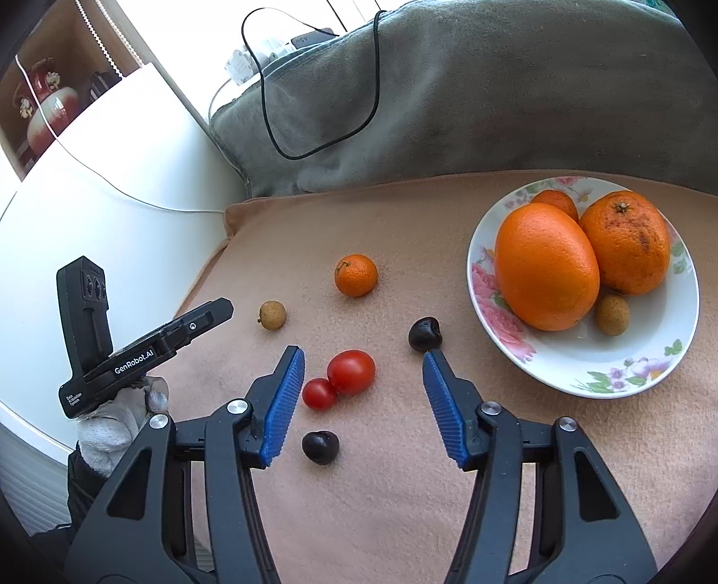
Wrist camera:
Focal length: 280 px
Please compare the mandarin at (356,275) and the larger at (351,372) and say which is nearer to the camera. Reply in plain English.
Weighing the mandarin at (356,275) against the larger at (351,372) for camera distance, the nearer is the larger.
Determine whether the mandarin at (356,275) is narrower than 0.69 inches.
no
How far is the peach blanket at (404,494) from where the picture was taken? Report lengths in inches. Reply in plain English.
The range from the camera to the peach blanket at (404,494) is 4.9 inches.
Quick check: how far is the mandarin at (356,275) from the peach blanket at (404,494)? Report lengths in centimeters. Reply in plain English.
The actual distance between the mandarin at (356,275) and the peach blanket at (404,494) is close to 16.7 centimeters.
